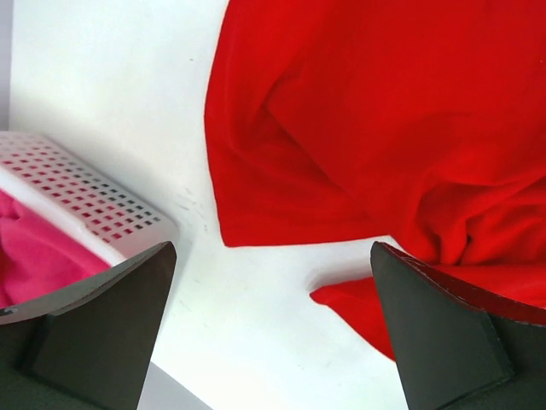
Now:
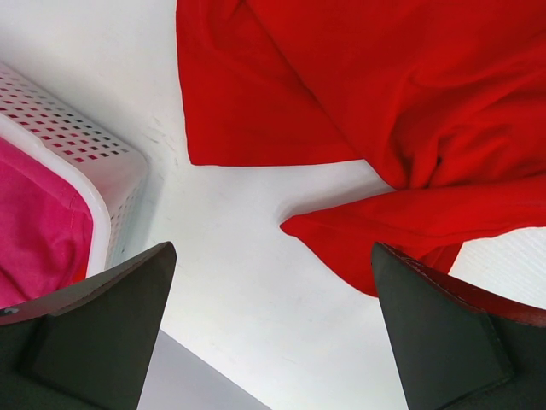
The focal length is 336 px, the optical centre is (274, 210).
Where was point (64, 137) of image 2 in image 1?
[102, 211]
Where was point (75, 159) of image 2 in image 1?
[113, 235]
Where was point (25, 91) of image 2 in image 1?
[65, 165]
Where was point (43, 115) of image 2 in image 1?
[84, 190]
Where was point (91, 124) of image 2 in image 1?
[124, 192]
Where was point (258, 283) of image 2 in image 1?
[285, 345]
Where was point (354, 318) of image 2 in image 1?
[384, 384]
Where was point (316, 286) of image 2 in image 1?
[345, 351]
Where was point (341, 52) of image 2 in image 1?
[368, 136]
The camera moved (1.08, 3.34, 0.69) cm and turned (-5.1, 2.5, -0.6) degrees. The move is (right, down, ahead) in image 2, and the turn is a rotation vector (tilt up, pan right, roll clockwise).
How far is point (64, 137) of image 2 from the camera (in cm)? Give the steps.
Match in image 1: (102, 211)
Lens distortion: small
Without the rotation = (102, 211) rotated by (5.1, -2.5, 0.6) degrees = (82, 179)
Parallax in y = 179 − 137 = 42 px
Pixels from centre = 179 − 210 = -31 px
Depth = (focal length × move down − pixels from centre × move ahead) ÷ parallax = (336 × 3.34 − (-31) × 0.69) ÷ 42 = (1122.24 − (-21.39)) ÷ 42 = 1143.63 ÷ 42 = 27.2 cm
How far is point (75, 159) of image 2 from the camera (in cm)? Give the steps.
Match in image 1: (113, 235)
Lens distortion: small
Without the rotation = (113, 235) rotated by (5.1, -2.5, 0.6) degrees = (95, 203)
Parallax in y = 203 − 159 = 44 px
Pixels from centre = 203 − 210 = -7 px
Depth = (focal length × move down − pixels from centre × move ahead) ÷ parallax = (336 × 3.34 − (-7) × 0.69) ÷ 44 = (1122.24 − (-4.83)) ÷ 44 = 1127.07 ÷ 44 = 25.6 cm
